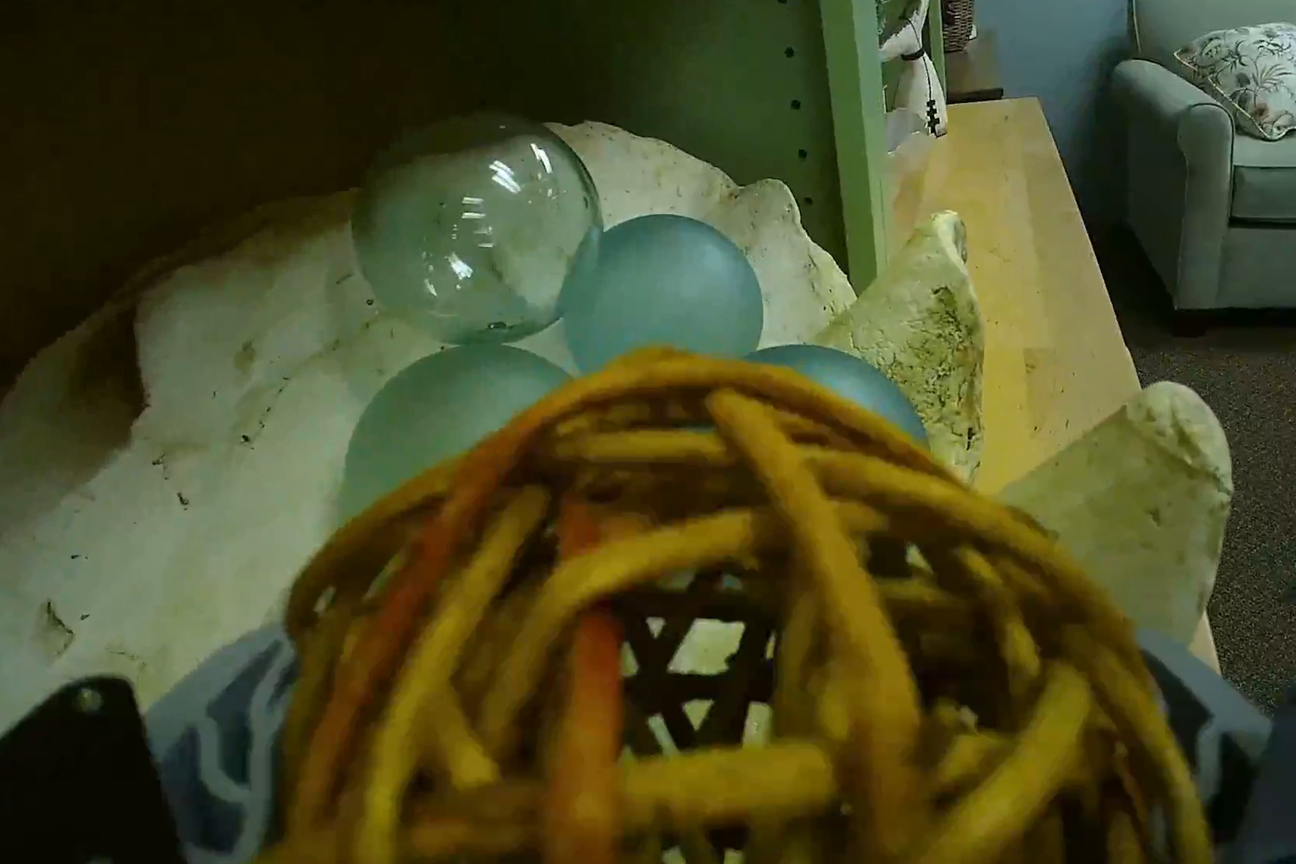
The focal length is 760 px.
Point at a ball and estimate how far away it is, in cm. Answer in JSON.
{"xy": [665, 280], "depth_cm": 32.9}
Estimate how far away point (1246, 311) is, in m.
1.990
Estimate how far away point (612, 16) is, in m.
0.470
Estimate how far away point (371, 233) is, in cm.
28.0
